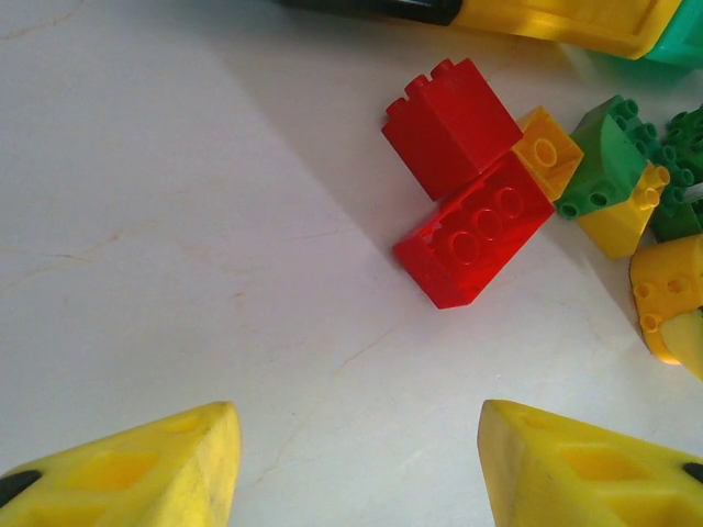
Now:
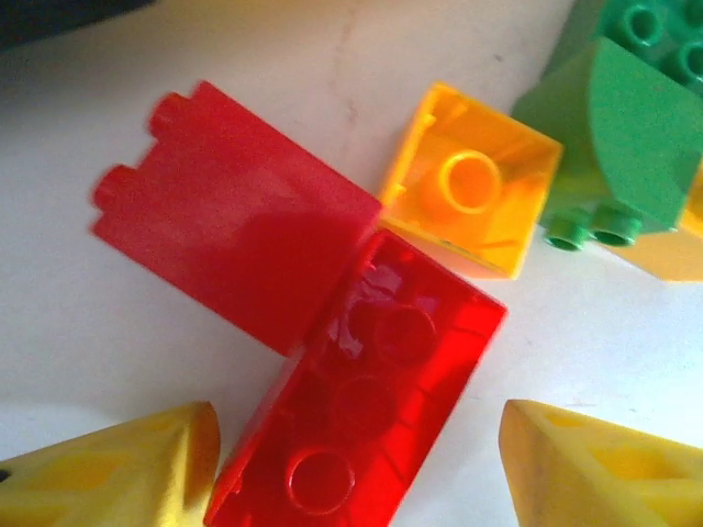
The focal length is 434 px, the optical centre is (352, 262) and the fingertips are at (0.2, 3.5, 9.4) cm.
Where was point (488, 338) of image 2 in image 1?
[543, 220]
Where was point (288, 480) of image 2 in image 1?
[450, 241]
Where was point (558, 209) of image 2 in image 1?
[573, 189]
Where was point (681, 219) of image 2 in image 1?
[630, 200]
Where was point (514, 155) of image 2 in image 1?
[563, 152]
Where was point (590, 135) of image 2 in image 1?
[600, 147]
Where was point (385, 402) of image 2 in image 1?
[496, 226]
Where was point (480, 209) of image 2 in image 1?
[548, 165]
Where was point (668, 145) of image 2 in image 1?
[629, 165]
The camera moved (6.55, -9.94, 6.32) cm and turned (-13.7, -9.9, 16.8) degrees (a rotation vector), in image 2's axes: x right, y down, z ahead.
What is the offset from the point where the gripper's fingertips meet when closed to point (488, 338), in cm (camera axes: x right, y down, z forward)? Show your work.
Same point in image 1: (543, 220)
Lens distortion: small
Without the rotation = (543, 220) rotated by (13.7, 9.9, -16.8) degrees = (617, 25)
Shift in y = 25 - 338 = -313 px
Pixels from centre = 25 - 262 = -237 px
Depth = (focal length · move down - pixels from centre · move ahead) / shift = (434 · (-9.94) - (-237) · 6.32) / (-313) = (-4313.96 - (-1497.84)) / (-313) = -2816.12 / (-313) = 9.0 cm
Right of the camera = (x - centre x) · depth / focal length = (488 - 352) · 9.0 / 434 = 2.8 cm
Down from the camera = (y - centre y) · depth / focal length = (338 - 262) · 9.0 / 434 = 1.6 cm
From the fingertips = (right, down, depth) - fingertips = (2.8, 1.6, 9.0) - (0.2, 3.5, 9.4) = (2.6, -1.9, -0.4) cm
If I closed now, would that point be between the fingertips? no
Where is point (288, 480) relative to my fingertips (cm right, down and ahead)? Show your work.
Same point in image 1: (450, 241)
Lens distortion: small
Without the rotation = (450, 241) rotated by (13.7, 9.9, -16.8) degrees = (512, 88)
Shift in y = 88 - 480 = -392 px
Pixels from centre = 88 - 262 = -174 px
Depth = (focal length · move down - pixels from centre · move ahead) / shift = (434 · (-9.94) - (-174) · 6.32) / (-392) = (-4313.96 - (-1099.68)) / (-392) = -3214.28 / (-392) = 8.2 cm
Right of the camera = (x - centre x) · depth / focal length = (288 - 352) · 8.2 / 434 = -1.2 cm
Down from the camera = (y - centre y) · depth / focal length = (480 - 262) · 8.2 / 434 = 4.1 cm
From the fingertips = (right, down, depth) - fingertips = (-1.2, 4.1, 8.2) - (0.2, 3.5, 9.4) = (-1.4, 0.6, -1.2) cm
If I closed now, would that point be between the fingertips? yes
